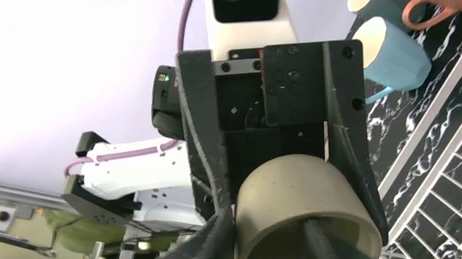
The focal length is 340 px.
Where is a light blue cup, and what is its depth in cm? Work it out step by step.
Position in the image: (397, 63)
Endpoints: (377, 17), (400, 89)
Size in pixels = √((400 − 377)² + (89 − 17)²) = 76 px
Actual size ≈ 11.3 cm
Distance = focal length × actual size / size in pixels = 340 × 11.3 / 76 = 50.6 cm
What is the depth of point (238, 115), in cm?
22.1
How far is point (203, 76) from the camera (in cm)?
18.8
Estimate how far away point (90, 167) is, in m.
0.41
